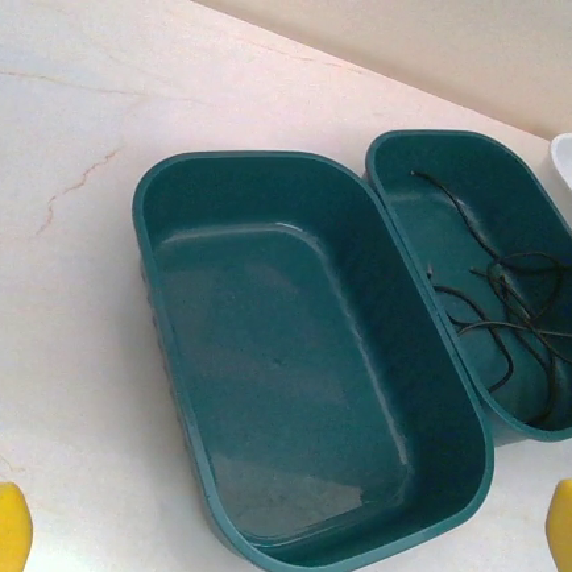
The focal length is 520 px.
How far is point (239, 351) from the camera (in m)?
0.329
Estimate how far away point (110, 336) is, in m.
0.309
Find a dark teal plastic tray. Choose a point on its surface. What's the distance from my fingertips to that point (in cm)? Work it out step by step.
Where the fingertips would meet: pixel (287, 508), depth ~ 9.4 cm
Dark teal plastic tray: pixel (338, 435), depth ~ 32.3 cm
Ahead = object depth - fingertip depth = 32.3 - 9.4 = 22.9 cm
Right of the fingertips ~ 3.5 cm
Down from the fingertips ~ 4.0 cm
Distance = sqrt(ahead**2 + right**2 + down**2) = sqrt(22.9**2 + 3.5**2 + 4.0**2) = 23.5 cm
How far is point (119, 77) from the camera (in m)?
0.415
